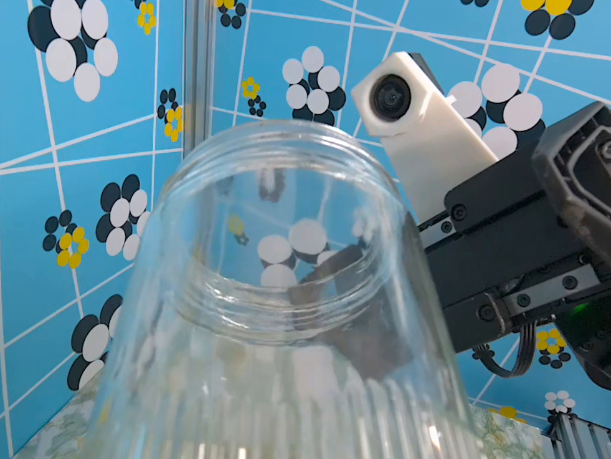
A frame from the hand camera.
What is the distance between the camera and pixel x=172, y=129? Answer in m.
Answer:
0.694 m
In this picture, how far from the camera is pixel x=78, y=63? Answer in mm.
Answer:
475 mm
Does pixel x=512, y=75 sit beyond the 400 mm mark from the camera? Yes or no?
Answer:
yes
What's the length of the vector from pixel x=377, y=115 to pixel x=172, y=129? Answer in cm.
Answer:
54.9 cm
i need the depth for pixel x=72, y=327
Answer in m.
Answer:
0.567 m
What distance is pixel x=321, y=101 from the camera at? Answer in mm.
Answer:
677 mm
